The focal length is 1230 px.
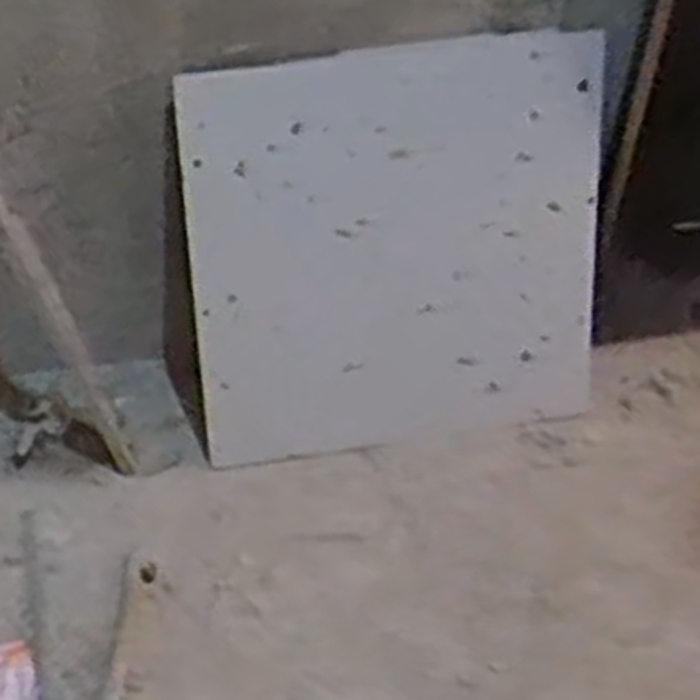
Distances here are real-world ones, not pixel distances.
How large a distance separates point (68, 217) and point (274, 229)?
0.308 meters

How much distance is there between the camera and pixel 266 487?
181.3 cm

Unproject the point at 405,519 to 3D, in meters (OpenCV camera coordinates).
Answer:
(0.079, 0.245, 1.803)

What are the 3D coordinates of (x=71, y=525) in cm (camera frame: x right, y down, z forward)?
(-40.8, 25.8, 178.7)

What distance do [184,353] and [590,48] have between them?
0.726 m

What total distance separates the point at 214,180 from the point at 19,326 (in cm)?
38.9

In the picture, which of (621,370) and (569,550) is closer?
(569,550)

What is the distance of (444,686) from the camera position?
5.255ft

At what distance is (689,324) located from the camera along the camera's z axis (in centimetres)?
194.6

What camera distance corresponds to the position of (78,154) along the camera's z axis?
171.1cm

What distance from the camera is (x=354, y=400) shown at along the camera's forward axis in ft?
5.955

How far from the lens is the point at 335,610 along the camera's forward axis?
5.785 feet

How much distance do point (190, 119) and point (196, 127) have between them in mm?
15

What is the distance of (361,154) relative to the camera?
1.741m

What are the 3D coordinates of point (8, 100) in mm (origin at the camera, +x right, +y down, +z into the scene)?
(-468, -343, 1657)

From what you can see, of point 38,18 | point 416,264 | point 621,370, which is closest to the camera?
point 38,18

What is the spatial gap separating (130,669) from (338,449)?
0.445m

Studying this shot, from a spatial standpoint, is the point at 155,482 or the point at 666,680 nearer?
the point at 666,680

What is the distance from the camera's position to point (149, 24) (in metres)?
1.612

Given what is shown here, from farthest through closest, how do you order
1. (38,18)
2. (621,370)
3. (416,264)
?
(621,370)
(416,264)
(38,18)

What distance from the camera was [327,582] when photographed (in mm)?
1781

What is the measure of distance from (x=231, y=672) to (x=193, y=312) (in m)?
0.522

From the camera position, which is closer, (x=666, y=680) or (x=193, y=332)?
(x=666, y=680)
